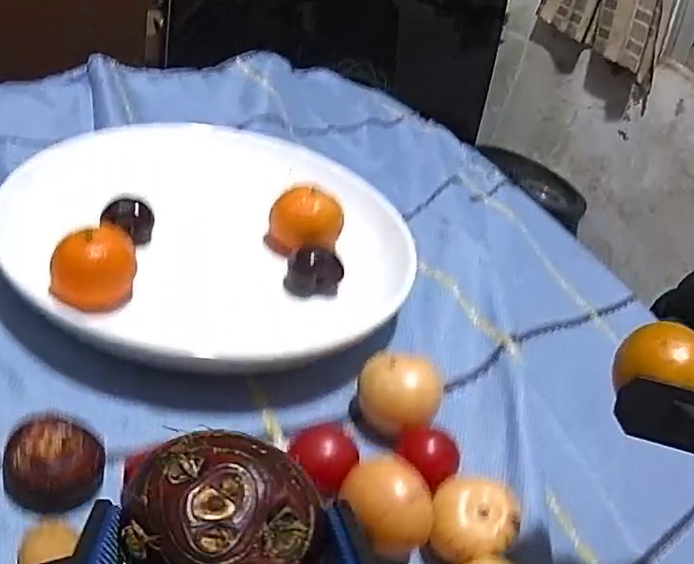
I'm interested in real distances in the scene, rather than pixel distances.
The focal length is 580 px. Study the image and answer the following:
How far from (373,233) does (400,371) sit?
14.5 cm

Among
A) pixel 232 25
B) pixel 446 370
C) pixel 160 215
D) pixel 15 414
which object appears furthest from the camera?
pixel 232 25

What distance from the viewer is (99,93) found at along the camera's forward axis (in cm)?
52.1

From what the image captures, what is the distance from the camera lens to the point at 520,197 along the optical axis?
54.5cm

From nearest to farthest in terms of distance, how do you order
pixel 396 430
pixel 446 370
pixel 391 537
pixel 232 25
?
pixel 391 537
pixel 396 430
pixel 446 370
pixel 232 25

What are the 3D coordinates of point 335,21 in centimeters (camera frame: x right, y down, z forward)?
(-0.1, -65.3, 134.7)

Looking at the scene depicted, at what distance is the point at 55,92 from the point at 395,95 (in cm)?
116.8

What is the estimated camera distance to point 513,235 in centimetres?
48.9

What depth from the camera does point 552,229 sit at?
517 mm

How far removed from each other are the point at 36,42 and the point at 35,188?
3.292 feet

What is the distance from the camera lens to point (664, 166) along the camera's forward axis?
4.529 feet

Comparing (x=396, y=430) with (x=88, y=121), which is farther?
(x=88, y=121)

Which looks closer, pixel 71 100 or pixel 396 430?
pixel 396 430

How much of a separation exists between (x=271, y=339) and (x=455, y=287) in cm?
14.3

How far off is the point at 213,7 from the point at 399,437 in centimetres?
118.9

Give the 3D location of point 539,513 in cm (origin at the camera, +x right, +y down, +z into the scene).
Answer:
(10.1, 11.0, 26.2)

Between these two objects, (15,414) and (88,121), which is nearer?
(15,414)

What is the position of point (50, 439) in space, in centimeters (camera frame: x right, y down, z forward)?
(-11.5, 6.0, 19.7)

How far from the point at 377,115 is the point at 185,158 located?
291 millimetres

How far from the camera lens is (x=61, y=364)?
25.6 centimetres

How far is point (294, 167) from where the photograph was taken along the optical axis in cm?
44.4

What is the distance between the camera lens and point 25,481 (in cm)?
18.4

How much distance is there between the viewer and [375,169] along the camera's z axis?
53.5cm
